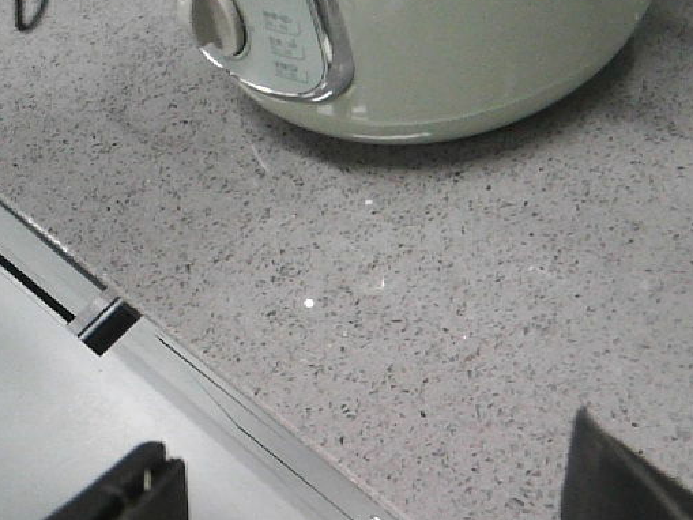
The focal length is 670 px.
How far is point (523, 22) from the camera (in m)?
0.277
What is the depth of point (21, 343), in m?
1.287
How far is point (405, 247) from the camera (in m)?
0.320
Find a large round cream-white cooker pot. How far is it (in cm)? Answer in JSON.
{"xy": [376, 66], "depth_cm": 28.8}
